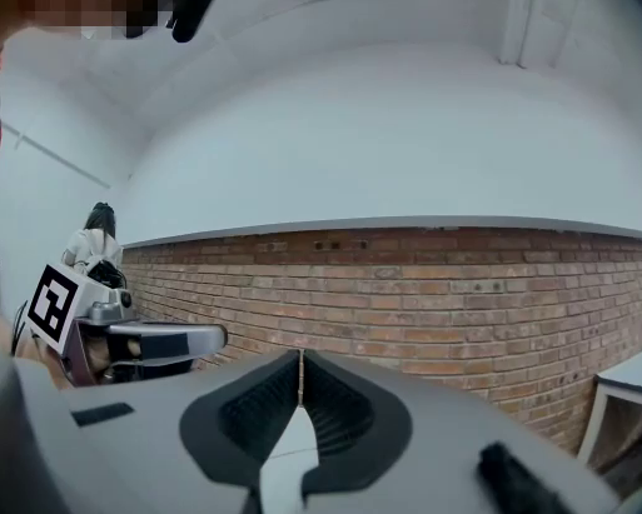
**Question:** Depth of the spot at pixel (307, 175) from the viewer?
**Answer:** approx. 82.6 cm

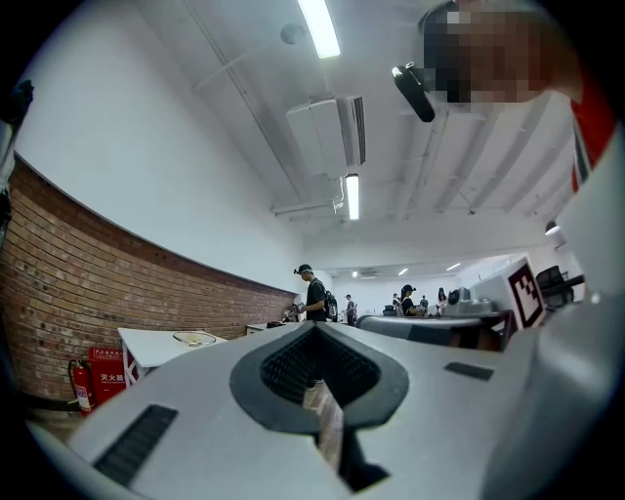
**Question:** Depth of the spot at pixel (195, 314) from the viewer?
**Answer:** approx. 130.4 cm

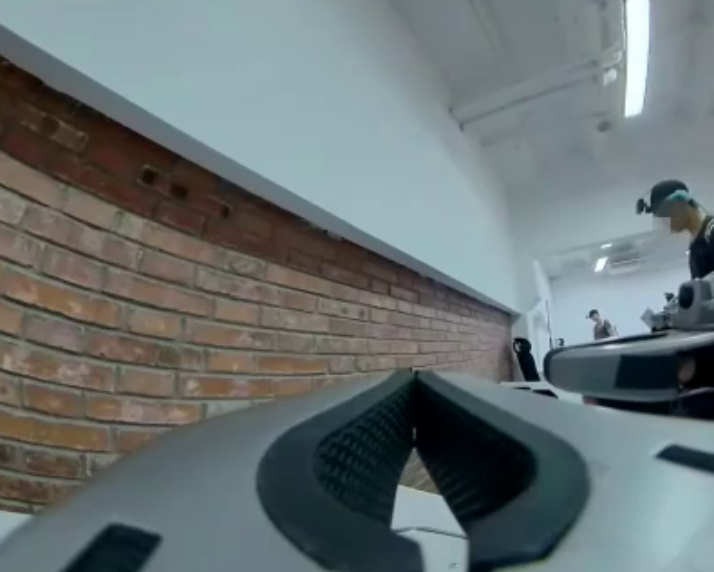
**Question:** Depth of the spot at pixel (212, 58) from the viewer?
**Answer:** approx. 49.9 cm

